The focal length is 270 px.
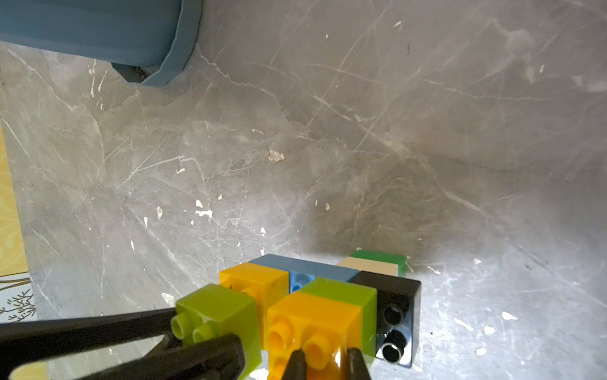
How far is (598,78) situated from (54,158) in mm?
527

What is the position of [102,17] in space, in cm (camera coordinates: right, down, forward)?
(-13.8, -11.0, 20.6)

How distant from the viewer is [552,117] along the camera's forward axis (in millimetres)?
121

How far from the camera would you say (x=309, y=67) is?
184mm

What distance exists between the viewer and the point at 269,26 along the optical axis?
0.199 metres

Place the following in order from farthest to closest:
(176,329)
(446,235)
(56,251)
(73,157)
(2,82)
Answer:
(2,82) → (56,251) → (73,157) → (446,235) → (176,329)

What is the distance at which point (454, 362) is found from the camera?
14.6 centimetres

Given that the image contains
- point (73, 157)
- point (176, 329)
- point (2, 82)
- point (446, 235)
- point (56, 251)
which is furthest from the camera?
point (2, 82)

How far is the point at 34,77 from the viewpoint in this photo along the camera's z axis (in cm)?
39.2

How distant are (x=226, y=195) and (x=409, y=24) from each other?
171 mm

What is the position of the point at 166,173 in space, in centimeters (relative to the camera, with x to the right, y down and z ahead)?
(-12.8, -1.3, 26.7)

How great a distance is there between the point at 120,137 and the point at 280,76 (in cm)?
20.6

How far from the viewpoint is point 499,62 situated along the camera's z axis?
0.131 metres

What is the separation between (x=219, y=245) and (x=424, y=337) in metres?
0.172

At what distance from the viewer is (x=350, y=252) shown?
175 millimetres

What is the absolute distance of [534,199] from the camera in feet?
0.409

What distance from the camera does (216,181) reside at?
9.22 inches

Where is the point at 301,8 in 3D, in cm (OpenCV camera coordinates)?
(0.0, -11.0, 18.5)

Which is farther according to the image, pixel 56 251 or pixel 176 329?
pixel 56 251

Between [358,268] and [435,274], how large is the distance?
0.156 ft

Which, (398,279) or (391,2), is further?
(391,2)

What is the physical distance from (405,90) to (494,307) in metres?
0.121
